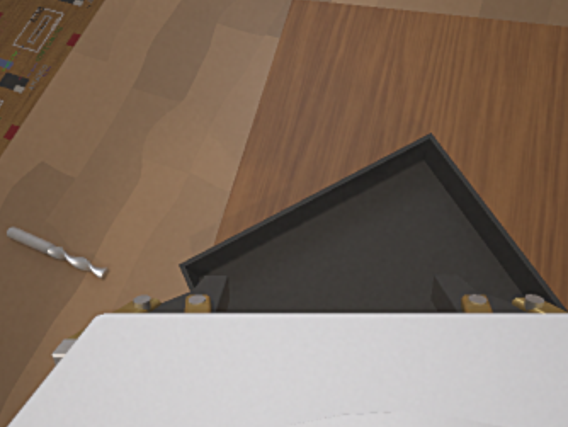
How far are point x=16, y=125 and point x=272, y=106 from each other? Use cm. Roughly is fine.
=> around 130 centimeters
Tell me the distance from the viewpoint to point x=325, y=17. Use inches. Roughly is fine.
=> around 15 inches
